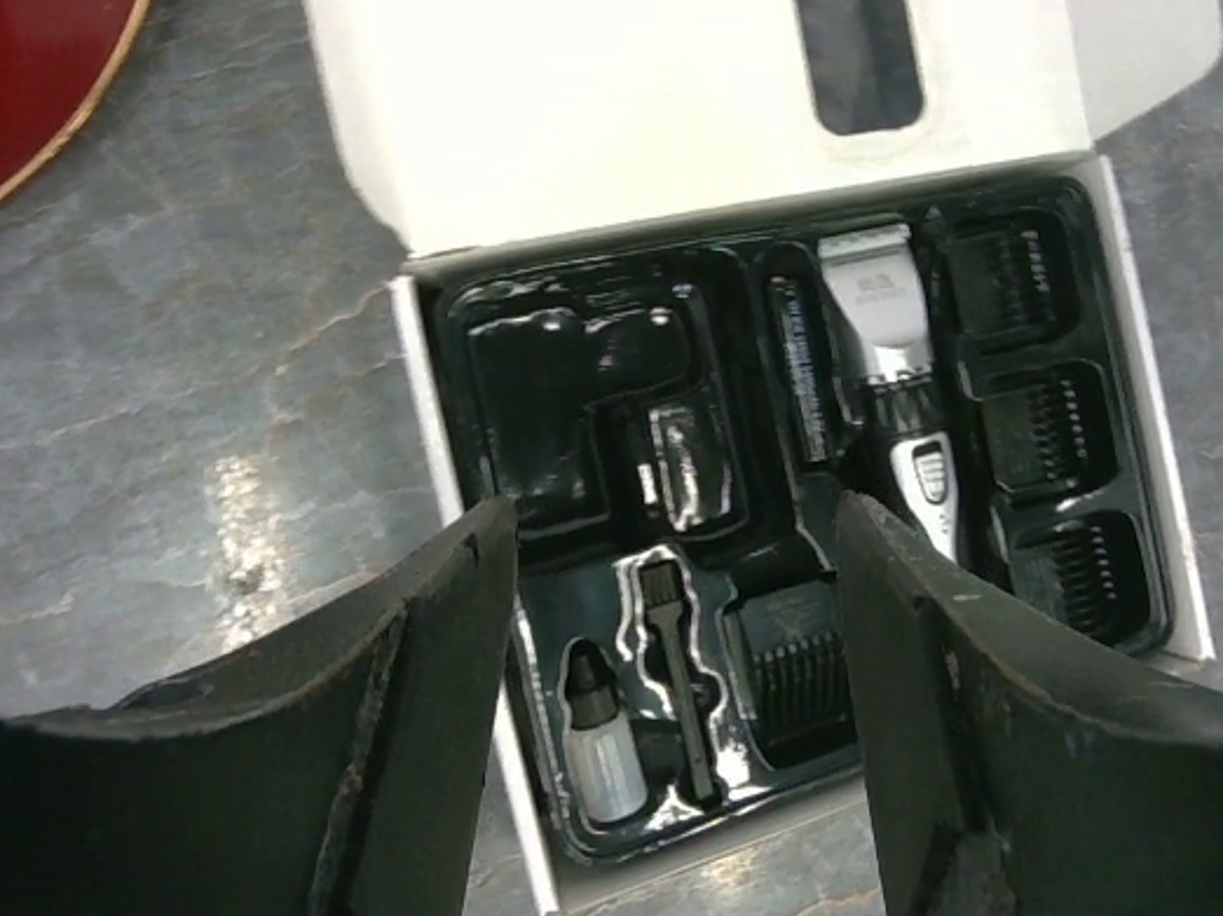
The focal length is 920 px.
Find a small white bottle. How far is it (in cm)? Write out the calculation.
Location: (607, 776)
Endpoints: (574, 647), (617, 820)
Apparent size = √((617 − 574)² + (820 − 647)²) = 178 px
True size ≈ 5.8 cm
Depth = focal length × true size ÷ apparent size = 920 × 5.8 ÷ 178 = 30.0 cm
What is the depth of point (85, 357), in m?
0.304
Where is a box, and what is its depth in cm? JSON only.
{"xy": [575, 43], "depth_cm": 29.2}
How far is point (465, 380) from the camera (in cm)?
29.1
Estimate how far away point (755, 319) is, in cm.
32.2
